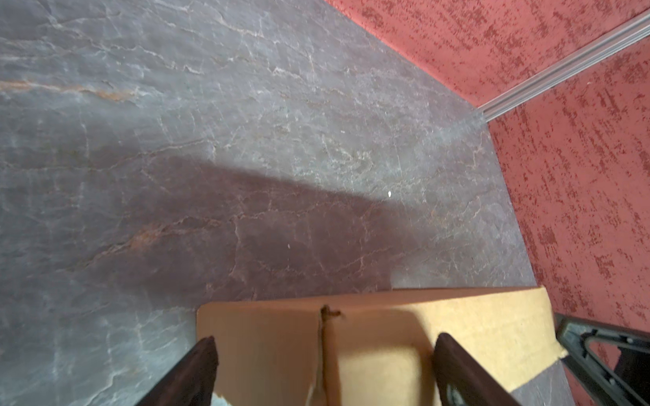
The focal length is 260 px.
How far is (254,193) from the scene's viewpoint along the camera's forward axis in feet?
0.768

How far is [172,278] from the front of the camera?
179 millimetres

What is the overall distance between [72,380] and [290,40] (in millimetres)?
341

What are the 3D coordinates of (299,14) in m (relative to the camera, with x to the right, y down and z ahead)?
(-0.033, -0.234, 0.349)

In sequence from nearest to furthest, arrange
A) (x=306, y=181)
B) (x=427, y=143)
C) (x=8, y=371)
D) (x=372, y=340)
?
(x=372, y=340), (x=8, y=371), (x=306, y=181), (x=427, y=143)

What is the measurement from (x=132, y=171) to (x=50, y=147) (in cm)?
4.2

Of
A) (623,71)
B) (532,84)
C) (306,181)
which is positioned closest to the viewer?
(306,181)

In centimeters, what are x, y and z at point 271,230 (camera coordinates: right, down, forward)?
(-4.7, 2.2, 23.4)

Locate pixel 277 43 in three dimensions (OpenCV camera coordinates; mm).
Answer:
(-56, -173, 307)

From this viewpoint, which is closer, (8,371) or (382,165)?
(8,371)

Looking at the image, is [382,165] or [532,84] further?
[532,84]

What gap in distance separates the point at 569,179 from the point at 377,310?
748mm

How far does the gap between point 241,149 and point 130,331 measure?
14.7cm

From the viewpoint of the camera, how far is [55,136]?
0.163 metres

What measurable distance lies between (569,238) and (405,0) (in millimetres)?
586

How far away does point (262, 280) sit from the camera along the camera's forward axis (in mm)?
217

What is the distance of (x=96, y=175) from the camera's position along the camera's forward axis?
170 mm

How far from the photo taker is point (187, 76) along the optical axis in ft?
0.747

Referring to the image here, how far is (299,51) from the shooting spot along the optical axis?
1.076ft

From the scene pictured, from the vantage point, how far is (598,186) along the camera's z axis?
56.5cm

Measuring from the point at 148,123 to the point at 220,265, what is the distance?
11.3 centimetres

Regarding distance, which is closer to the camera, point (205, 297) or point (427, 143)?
point (205, 297)

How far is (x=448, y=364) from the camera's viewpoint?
3.32 inches
